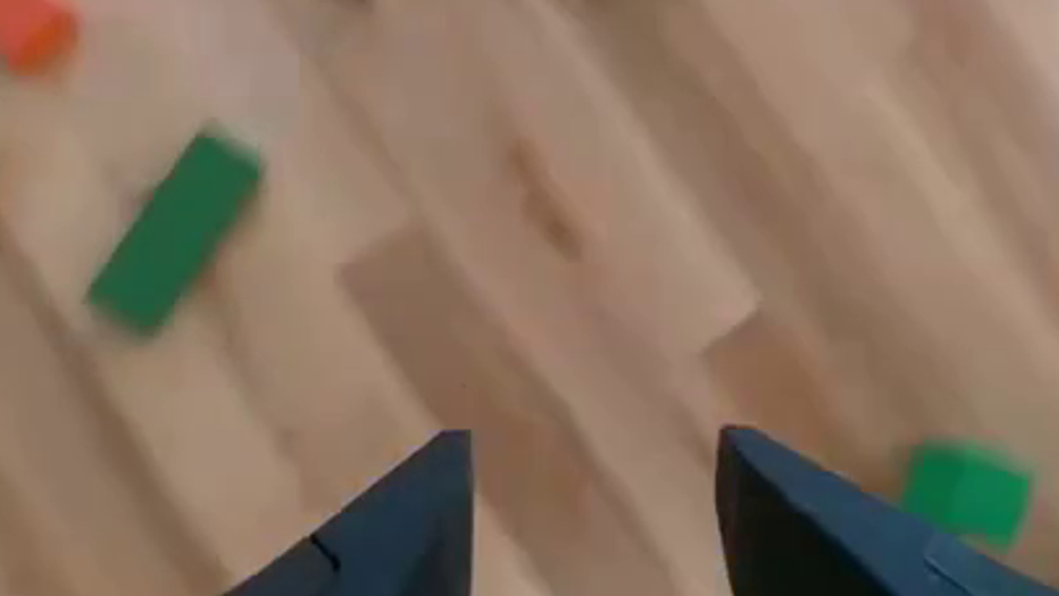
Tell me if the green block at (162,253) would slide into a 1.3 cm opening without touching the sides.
nope

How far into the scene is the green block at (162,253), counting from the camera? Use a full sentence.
Looking through the camera, the green block at (162,253) is about 30.1 cm away.

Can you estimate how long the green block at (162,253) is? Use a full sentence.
Physically, the green block at (162,253) is about 7.6 cm in length.

